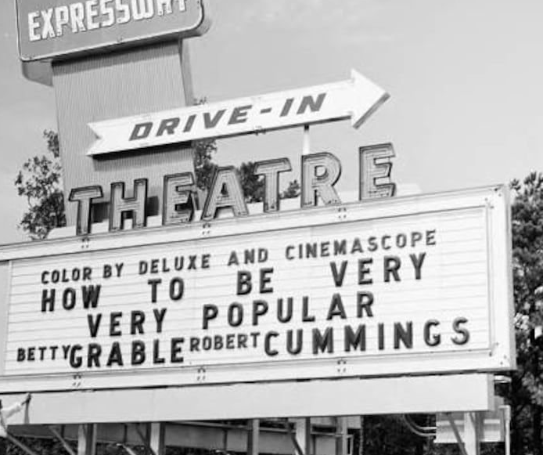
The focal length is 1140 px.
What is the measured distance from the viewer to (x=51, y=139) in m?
36.9

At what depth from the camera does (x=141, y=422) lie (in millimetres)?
19128

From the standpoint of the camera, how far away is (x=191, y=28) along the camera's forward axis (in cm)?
2207

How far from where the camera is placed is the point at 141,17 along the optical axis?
74.3 ft

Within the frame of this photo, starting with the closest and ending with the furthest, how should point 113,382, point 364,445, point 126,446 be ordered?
point 113,382 → point 126,446 → point 364,445

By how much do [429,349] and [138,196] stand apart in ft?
22.2

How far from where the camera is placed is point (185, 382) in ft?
62.7

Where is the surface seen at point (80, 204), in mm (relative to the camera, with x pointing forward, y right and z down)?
(21654, -3633, -431)

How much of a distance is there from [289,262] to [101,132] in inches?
218

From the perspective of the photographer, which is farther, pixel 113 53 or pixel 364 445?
pixel 364 445

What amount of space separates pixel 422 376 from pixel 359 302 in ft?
5.30

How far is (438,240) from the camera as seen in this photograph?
17.6 meters

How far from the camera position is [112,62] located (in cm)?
2301

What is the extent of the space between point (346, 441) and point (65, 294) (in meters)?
5.74

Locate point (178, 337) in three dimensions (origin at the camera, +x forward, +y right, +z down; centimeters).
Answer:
(1943, -158, 188)

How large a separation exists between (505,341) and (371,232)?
9.42ft

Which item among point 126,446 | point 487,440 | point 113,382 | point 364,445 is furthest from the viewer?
point 364,445

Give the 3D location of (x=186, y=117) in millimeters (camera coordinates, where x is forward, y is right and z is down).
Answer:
(21102, -1573, -2030)

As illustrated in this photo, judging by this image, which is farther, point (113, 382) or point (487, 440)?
point (113, 382)

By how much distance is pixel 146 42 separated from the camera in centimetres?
2263

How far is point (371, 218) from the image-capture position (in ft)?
59.9

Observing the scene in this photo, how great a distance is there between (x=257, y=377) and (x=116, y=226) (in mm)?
4331

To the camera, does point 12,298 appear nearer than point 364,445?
Yes
